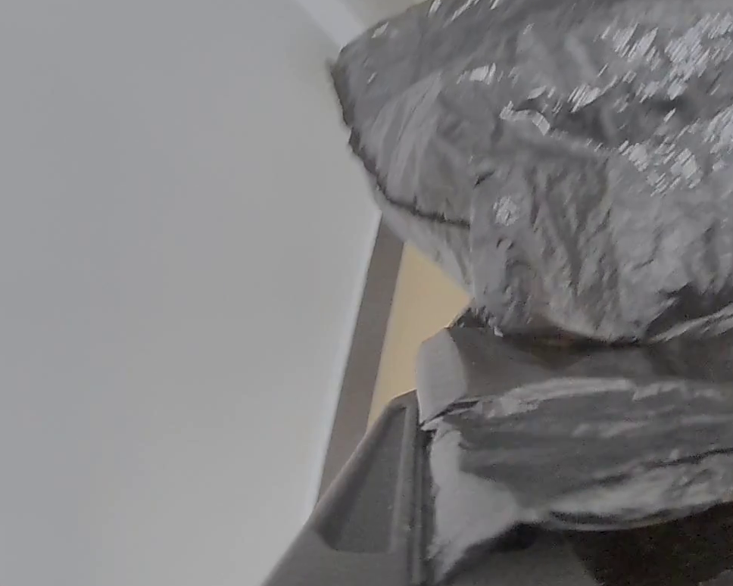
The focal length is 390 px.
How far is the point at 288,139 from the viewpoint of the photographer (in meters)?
0.589

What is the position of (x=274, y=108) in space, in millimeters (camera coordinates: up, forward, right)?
(279, 564, -151)

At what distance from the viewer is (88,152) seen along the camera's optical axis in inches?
15.06

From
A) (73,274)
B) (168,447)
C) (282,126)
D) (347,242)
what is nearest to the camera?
(73,274)

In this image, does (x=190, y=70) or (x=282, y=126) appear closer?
(x=190, y=70)

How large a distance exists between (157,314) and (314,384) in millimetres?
268

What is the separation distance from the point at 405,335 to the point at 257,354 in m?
0.299

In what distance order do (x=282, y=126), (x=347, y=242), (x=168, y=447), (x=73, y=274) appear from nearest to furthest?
1. (x=73, y=274)
2. (x=168, y=447)
3. (x=282, y=126)
4. (x=347, y=242)

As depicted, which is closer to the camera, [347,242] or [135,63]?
[135,63]

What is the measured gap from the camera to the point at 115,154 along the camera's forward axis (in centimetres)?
40.6

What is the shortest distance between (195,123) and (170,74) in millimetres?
73

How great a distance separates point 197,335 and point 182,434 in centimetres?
12.8

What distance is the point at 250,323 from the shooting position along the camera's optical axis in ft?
1.824

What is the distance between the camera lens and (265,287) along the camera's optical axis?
572 mm

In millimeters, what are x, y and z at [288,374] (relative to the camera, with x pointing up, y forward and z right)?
(-123, 603, -117)

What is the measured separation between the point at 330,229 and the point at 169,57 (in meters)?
0.359

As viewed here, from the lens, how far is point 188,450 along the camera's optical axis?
0.490 meters

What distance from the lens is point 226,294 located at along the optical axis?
529 millimetres

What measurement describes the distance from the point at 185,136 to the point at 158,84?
76mm

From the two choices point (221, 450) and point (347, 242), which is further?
point (347, 242)

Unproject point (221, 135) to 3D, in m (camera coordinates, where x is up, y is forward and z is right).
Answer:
(0.209, 0.505, -0.207)

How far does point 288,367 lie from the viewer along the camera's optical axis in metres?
0.602

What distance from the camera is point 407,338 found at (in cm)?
75.0
